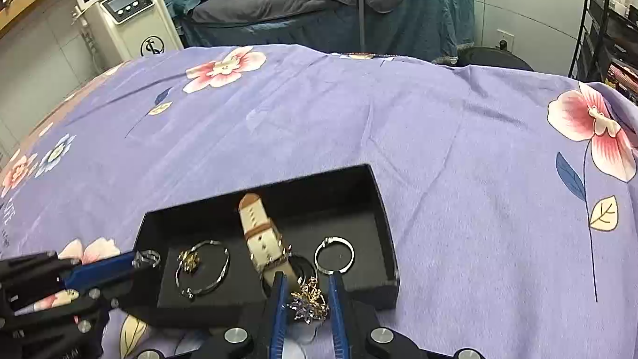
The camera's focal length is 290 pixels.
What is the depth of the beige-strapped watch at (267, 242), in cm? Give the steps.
True size: about 2.0 cm
Edge pixels: (248, 248), (282, 238)
Size in pixels = sqrt((282 - 248)^2 + (248 - 238)^2) = 35 px
Depth = focal length * true size / size in pixels = 290 * 2.0 / 35 = 16.6 cm
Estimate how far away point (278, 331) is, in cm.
8.2
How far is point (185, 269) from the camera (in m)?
0.23
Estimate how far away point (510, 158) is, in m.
0.21
